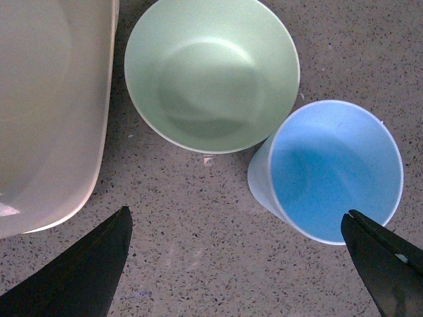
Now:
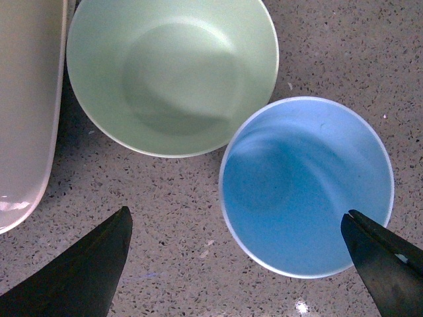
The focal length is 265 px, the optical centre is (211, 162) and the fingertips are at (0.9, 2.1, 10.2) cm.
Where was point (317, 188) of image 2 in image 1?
[332, 181]
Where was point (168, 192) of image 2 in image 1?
[200, 189]
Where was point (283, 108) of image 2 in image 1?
[309, 111]
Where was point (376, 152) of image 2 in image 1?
[387, 146]
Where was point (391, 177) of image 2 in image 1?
[401, 169]
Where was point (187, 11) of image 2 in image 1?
[215, 32]
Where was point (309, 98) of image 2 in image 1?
[331, 101]
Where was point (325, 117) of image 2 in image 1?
[343, 117]
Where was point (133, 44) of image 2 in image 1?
[168, 59]
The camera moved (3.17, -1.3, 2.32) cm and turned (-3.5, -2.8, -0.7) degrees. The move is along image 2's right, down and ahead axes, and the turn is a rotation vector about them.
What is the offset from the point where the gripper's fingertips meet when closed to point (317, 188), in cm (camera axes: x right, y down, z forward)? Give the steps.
In image 1: (332, 181)
Lens distortion: small
Without the rotation = (332, 181) rotated by (3.5, 2.8, 0.7) degrees = (348, 167)
Parallax in x = 348 - 317 = 31 px
Pixels from centre = 348 - 211 = 137 px
Depth = (focal length * move right - pixels from centre * move ahead) / parallax = (265 * 3.17 - 137 * 2.32) / 31 = (840.05 - 317.84) / 31 = 522.21 / 31 = 16.8 cm
Right of the camera = (x - centre x) * depth / focal length = (317 - 211) * 16.8 / 265 = 6.7 cm
Down from the camera = (y - centre y) * depth / focal length = (188 - 162) * 16.8 / 265 = 1.6 cm
Offset = (right, down, depth) - fingertips = (6.7, 1.6, 16.8) - (0.9, 2.1, 10.2) = (5.8, -0.5, 6.6) cm
Between the fingers? no
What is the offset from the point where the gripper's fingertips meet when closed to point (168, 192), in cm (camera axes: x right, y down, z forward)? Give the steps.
In image 1: (200, 189)
Lens distortion: small
Without the rotation = (200, 189) rotated by (3.5, 2.8, 0.7) degrees = (213, 173)
Parallax in x = 213 - 168 = 45 px
Pixels from centre = 213 - 211 = 2 px
Depth = (focal length * move right - pixels from centre * move ahead) / parallax = (265 * 3.17 - 2 * 2.32) / 45 = (840.05 - 4.64) / 45 = 835.41 / 45 = 18.6 cm
Right of the camera = (x - centre x) * depth / focal length = (168 - 211) * 18.6 / 265 = -3.0 cm
Down from the camera = (y - centre y) * depth / focal length = (192 - 162) * 18.6 / 265 = 2.1 cm
Offset = (right, down, depth) - fingertips = (-3.0, 2.1, 18.6) - (0.9, 2.1, 10.2) = (-3.9, 0.0, 8.4) cm
Between the fingers? no
